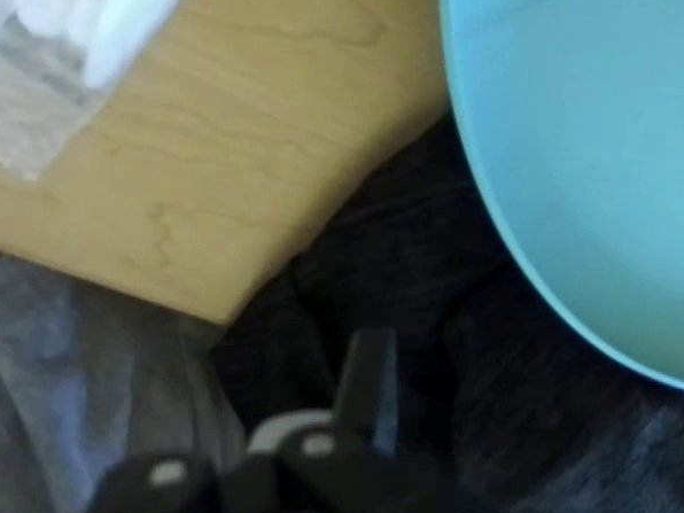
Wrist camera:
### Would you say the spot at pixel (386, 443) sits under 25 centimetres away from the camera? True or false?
true

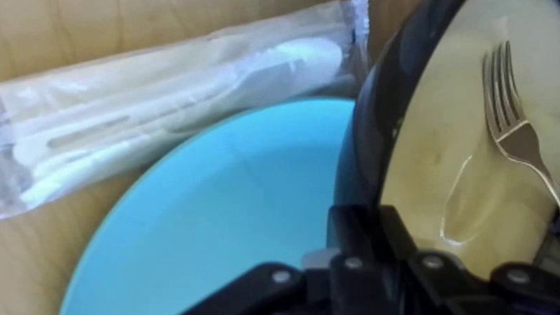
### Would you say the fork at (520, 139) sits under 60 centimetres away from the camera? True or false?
true

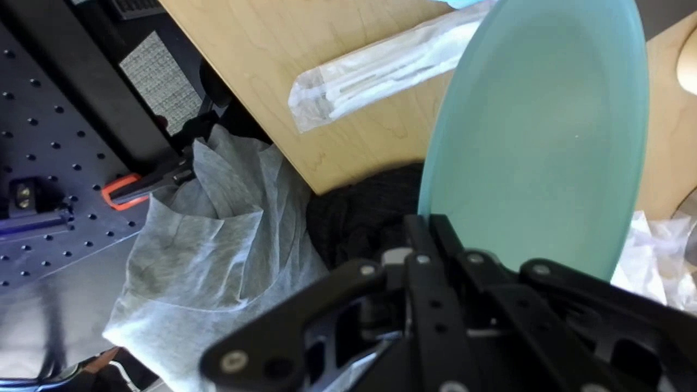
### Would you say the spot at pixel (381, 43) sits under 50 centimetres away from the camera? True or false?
true

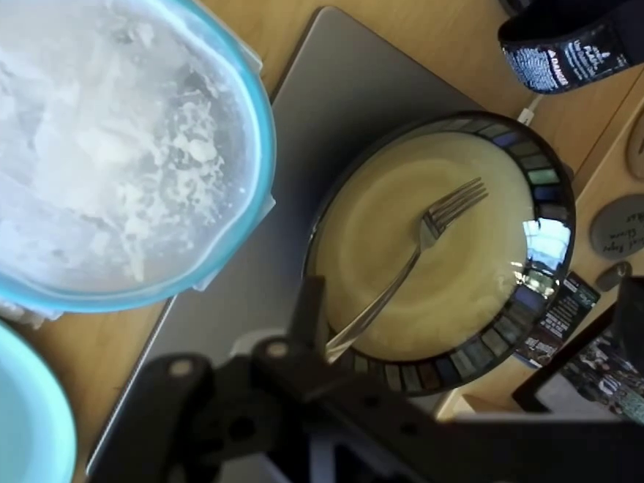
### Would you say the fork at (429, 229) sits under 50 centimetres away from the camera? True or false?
true

